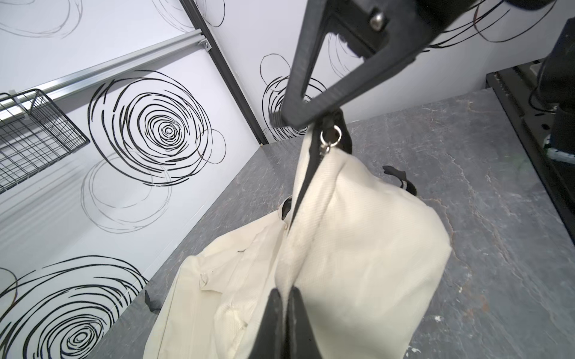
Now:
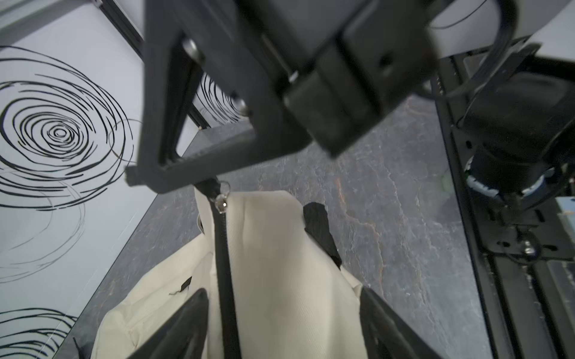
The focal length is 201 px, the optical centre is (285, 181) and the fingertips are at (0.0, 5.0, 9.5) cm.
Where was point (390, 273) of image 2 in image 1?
[462, 237]
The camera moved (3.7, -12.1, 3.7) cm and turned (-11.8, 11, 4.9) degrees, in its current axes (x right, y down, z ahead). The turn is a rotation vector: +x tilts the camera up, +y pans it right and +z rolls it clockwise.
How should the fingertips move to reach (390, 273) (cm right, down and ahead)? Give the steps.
In image 1: (462, 237)
Lens distortion: small
With the camera's turn undone = (462, 237) rotated by (11.8, -11, -4.9) degrees = (401, 179)
Parallax in y = 179 - 273 = -94 px
Pixels from centre = 179 - 181 = -2 px
Depth = (focal length · move down - pixels from centre · move ahead) / parallax = (201 · (-12.1) - (-2) · 3.7) / (-94) = (-2432.1 - (-7.4)) / (-94) = -2424.7 / (-94) = 25.8 cm
Right of the camera ≈ 13.5 cm
Down from the camera ≈ 11.1 cm
From the fingertips = (right, down, depth) - fingertips = (13.5, 11.1, 25.8) - (0.0, 5.0, 9.5) = (13.5, 6.1, 16.3) cm
Between the fingers? no
